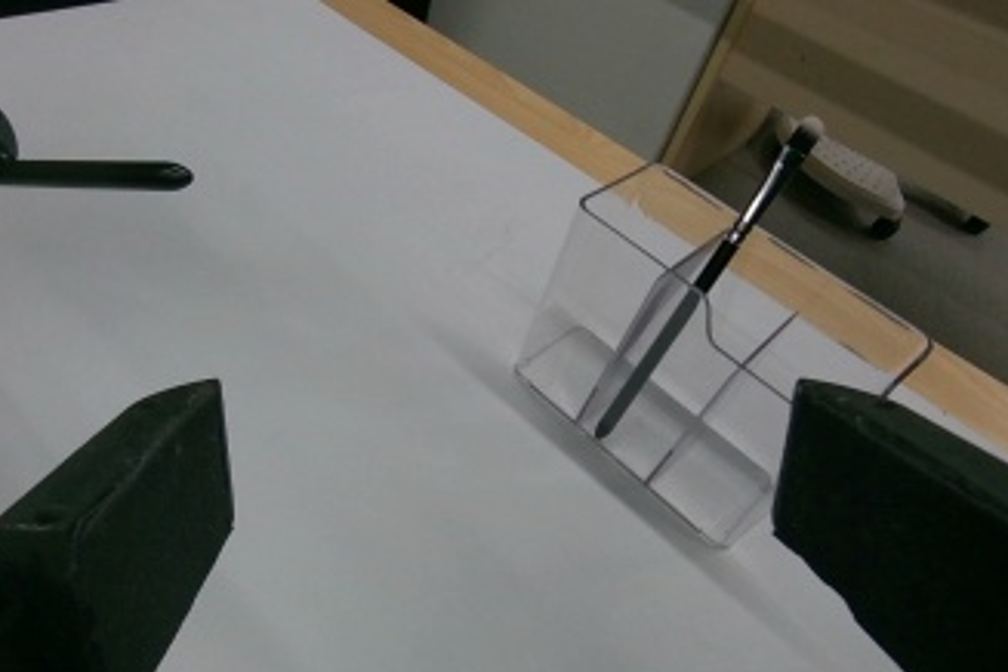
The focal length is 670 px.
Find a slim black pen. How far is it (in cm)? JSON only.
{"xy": [809, 131], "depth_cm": 25.1}
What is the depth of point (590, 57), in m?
1.493
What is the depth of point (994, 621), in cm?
6.5
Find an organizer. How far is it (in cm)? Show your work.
Location: (781, 328)
Opposite edges: (607, 455), (780, 245)
Apparent span = sqrt((780 - 607)**2 + (455 - 245)**2) = 272 px
Real span ~ 11.3 cm
Distance = focal length * real span / apparent span = 670 * 11.3 / 272 = 27.8 cm
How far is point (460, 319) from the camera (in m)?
0.349
